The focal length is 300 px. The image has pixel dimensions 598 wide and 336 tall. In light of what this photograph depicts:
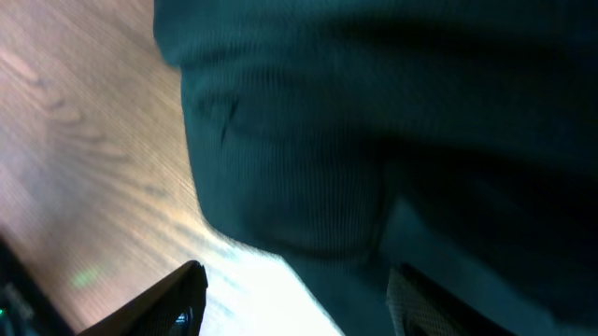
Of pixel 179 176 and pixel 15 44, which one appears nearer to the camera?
pixel 179 176

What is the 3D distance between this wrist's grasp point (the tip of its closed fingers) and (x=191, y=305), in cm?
3.1

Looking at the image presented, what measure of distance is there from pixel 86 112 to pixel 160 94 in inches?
3.58

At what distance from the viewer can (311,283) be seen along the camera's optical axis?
184mm

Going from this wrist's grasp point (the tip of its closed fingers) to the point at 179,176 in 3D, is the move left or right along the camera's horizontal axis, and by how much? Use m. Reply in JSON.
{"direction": "left", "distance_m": 0.087}

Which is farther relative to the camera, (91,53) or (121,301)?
(121,301)

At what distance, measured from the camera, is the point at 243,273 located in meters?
0.213

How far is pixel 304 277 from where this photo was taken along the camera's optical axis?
185mm

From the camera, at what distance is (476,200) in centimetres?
14.6

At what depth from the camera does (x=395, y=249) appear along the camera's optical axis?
0.164 m

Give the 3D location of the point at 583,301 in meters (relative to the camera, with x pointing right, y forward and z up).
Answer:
(0.126, 0.132, -0.059)

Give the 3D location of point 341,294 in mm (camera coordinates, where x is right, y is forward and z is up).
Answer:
(27, 179, -75)

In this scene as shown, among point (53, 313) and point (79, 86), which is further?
point (53, 313)

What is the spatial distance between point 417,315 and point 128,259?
0.853 feet

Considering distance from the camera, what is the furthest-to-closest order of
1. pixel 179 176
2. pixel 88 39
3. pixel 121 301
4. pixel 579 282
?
pixel 121 301 → pixel 88 39 → pixel 179 176 → pixel 579 282

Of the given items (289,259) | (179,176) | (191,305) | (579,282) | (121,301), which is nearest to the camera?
(191,305)

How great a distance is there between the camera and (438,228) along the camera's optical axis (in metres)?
0.150

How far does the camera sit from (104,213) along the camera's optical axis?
10.59 inches

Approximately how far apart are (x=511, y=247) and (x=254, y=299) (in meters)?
0.158

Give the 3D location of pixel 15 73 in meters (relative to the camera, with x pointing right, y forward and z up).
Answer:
(-0.282, 0.302, 0.094)

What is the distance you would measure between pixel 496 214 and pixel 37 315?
0.412 metres

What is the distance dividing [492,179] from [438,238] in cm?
3.8

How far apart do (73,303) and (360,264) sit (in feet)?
1.007

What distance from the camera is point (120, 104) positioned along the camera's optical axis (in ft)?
0.803

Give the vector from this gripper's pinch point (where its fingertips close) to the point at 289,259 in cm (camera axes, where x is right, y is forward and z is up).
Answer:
(-0.4, 8.9, -2.1)

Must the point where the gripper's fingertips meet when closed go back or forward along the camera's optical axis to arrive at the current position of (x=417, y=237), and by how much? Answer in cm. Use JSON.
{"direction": "forward", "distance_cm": 6.1}

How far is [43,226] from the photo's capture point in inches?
12.29
